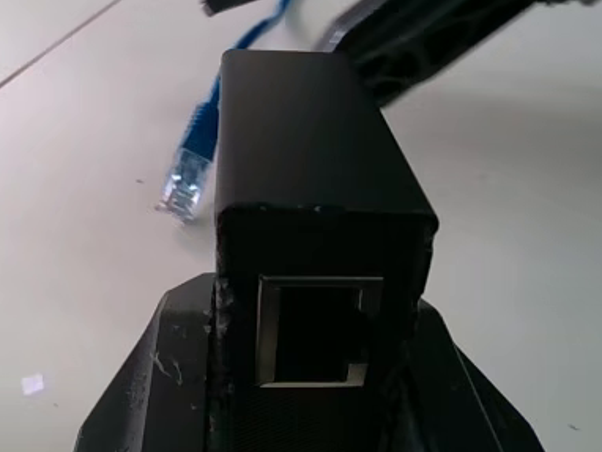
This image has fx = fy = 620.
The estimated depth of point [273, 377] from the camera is 7cm.
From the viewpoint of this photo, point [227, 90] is 8cm away.
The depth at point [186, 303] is 8cm.
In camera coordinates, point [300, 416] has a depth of 7cm.
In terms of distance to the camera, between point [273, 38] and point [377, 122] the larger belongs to point [273, 38].
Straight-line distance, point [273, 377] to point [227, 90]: 4cm.
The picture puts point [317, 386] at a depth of 7cm.
